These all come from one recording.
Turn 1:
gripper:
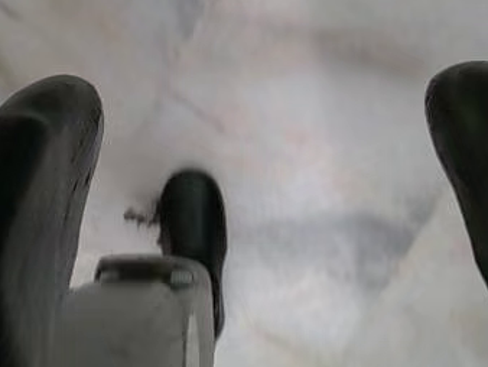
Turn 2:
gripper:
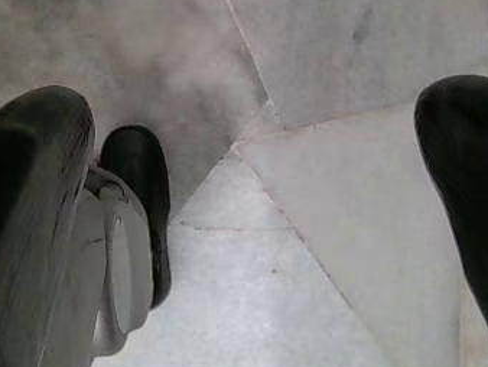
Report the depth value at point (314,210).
Approximately 0.641 m
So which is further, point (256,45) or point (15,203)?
Point (256,45)
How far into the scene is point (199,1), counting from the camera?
Approximately 0.601 m
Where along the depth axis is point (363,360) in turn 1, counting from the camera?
Approximately 0.687 m
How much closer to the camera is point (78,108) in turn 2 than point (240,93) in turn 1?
0.527 m
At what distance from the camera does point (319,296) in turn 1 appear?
Approximately 0.671 m
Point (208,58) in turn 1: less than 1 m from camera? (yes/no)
Yes
